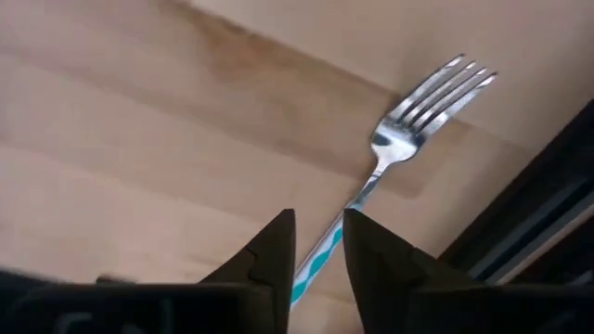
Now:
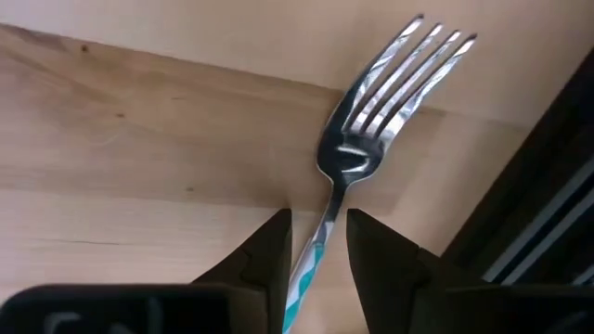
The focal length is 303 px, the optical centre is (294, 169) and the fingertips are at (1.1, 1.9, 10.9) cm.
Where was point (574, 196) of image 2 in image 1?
[559, 209]
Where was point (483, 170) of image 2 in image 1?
[493, 179]
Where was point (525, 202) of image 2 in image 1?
[522, 211]
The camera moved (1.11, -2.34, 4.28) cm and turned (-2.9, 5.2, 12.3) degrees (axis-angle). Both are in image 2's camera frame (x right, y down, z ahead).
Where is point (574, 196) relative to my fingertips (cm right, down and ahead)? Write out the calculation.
In image 1: (559, 209)
Lens distortion: small
With the camera's turn undone = (559, 209) rotated by (2.9, -5.2, -12.3) degrees = (515, 141)
Shift in x = 515 - 574 = -59 px
Pixels from centre = 515 - 294 = 221 px
Depth = (focal length × move right - pixels from centre × move ahead) / shift = (303 × 1.11 - 221 × 4.28) / (-59) = (336.33 - 945.88) / (-59) = -609.55 / (-59) = 10.3 cm
Right of the camera ≈ 9.7 cm
Down from the camera ≈ 0.9 cm
From the fingertips = (right, down, depth) - fingertips = (9.7, 0.9, 10.3) - (1.1, 1.9, 10.9) = (8.6, -1.0, -0.6) cm
Is that point where the fingertips would close? no
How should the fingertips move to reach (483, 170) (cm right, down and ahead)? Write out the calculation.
In image 1: (493, 179)
Lens distortion: small
With the camera's turn undone = (493, 179) rotated by (2.9, -5.2, -12.3) degrees = (453, 126)
Shift in y = 126 - 170 = -44 px
Pixels from centre = 126 - 169 = -43 px
Depth = (focal length × move down - pixels from centre × move ahead) / shift = (303 × (-2.34) - (-43) × 4.28) / (-44) = (-709.02 - (-184.04)) / (-44) = -524.98 / (-44) = 11.9 cm
Right of the camera = (x - centre x) × depth / focal length = (483 - 294) × 11.9 / 303 = 7.4 cm
Down from the camera = (y - centre y) × depth / focal length = (170 - 169) × 11.9 / 303 = 0.0 cm
From the fingertips = (right, down, depth) - fingertips = (7.4, 0.0, 11.9) - (1.1, 1.9, 10.9) = (6.3, -1.9, 1.0) cm
Is that point where the fingertips would close? no
